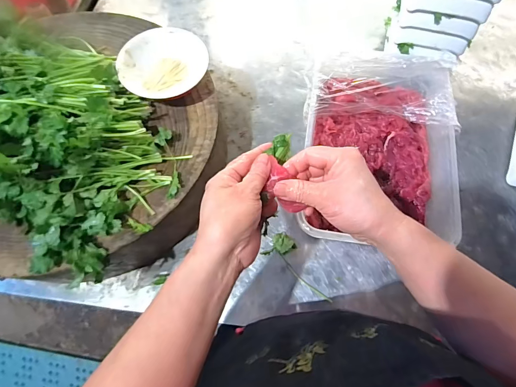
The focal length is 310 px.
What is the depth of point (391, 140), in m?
0.44
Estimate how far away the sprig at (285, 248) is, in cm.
47.5
